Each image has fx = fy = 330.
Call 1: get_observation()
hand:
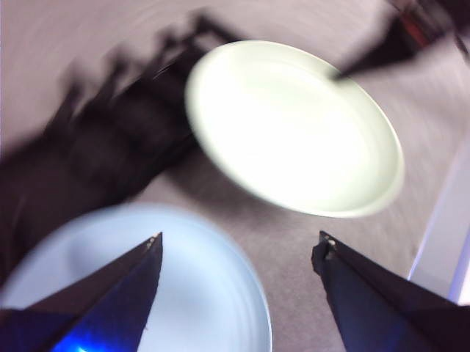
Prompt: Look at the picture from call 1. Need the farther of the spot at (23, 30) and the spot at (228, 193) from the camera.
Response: the spot at (23, 30)

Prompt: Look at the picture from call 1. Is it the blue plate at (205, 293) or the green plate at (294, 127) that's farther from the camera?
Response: the green plate

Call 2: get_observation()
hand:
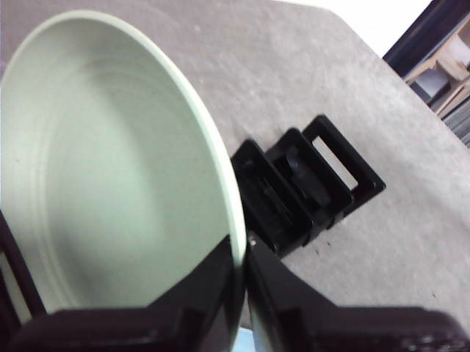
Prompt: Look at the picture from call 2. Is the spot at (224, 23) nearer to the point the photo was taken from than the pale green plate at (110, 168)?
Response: no

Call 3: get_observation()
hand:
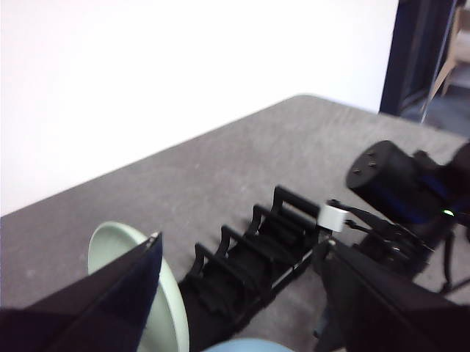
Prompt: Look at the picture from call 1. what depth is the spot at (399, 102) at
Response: 52.6 cm

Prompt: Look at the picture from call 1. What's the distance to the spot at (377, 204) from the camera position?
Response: 27.9 cm

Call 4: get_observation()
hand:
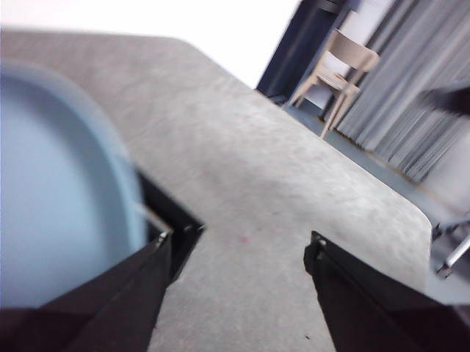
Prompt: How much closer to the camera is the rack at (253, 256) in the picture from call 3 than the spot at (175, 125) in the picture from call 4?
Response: 10.9 cm

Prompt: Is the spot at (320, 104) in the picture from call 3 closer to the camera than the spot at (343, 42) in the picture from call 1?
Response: no

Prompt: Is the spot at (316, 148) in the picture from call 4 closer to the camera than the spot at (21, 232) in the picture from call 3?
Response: no

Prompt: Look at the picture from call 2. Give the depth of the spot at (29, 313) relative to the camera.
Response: 20.5 cm

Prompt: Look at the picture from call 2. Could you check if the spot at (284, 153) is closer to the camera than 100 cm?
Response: yes

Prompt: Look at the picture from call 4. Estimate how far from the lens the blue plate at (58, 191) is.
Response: 22.1 cm

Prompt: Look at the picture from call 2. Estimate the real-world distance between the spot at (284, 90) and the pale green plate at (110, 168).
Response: 45.6 cm

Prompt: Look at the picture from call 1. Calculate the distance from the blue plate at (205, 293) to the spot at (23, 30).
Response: 46.5 cm

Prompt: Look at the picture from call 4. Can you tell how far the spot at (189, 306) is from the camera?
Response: 33.7 cm

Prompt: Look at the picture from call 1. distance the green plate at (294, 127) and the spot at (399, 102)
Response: 27.4 cm

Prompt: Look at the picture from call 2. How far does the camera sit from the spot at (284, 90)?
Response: 58.7 cm

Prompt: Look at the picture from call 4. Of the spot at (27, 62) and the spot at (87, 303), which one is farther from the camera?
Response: the spot at (27, 62)

